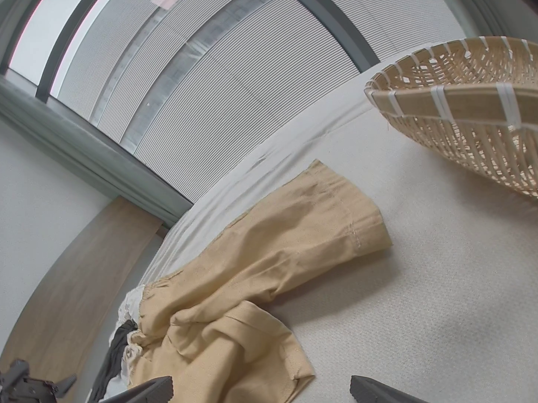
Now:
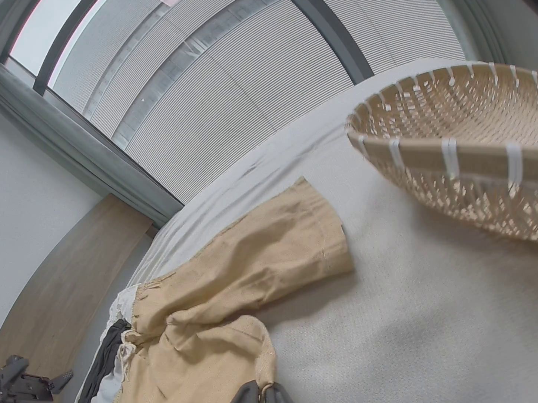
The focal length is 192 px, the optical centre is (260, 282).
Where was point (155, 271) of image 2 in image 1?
[164, 270]
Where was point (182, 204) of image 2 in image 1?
[192, 203]
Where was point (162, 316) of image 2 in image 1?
[166, 316]
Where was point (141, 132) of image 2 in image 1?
[148, 135]
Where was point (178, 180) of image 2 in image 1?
[187, 179]
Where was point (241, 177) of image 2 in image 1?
[251, 170]
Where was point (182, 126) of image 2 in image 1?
[189, 125]
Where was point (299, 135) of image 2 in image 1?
[310, 124]
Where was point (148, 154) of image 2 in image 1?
[156, 155]
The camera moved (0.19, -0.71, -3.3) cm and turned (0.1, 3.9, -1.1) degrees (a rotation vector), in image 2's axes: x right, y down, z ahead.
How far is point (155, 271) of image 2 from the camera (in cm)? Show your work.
In image 1: (164, 270)
Lens distortion: too large to triangulate
Depth ~ 64.6 cm
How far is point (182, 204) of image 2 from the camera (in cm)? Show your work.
In image 1: (192, 203)
Lens distortion: too large to triangulate
Depth ~ 124.4 cm
